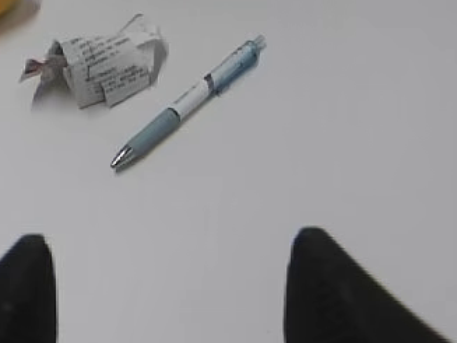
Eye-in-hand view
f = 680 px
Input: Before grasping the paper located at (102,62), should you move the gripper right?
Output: No
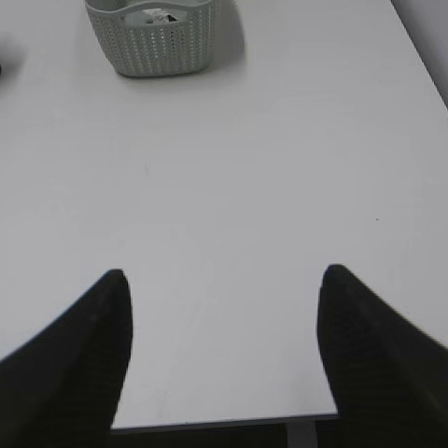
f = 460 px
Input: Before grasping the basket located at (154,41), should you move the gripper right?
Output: No
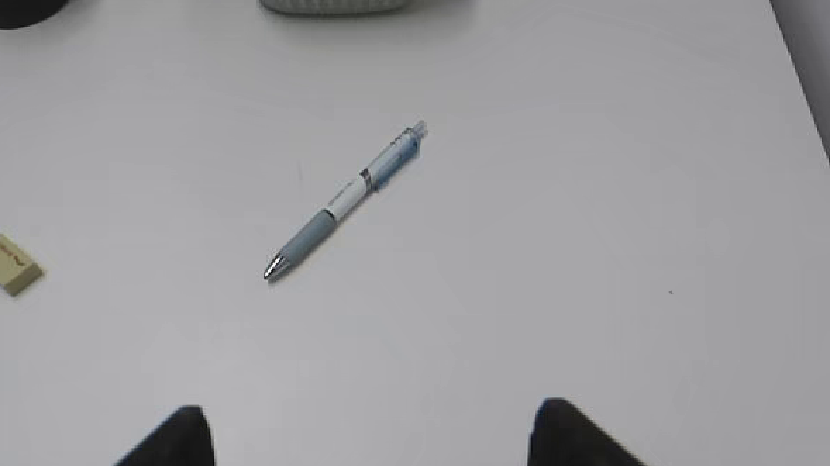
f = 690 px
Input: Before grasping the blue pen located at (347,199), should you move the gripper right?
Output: No
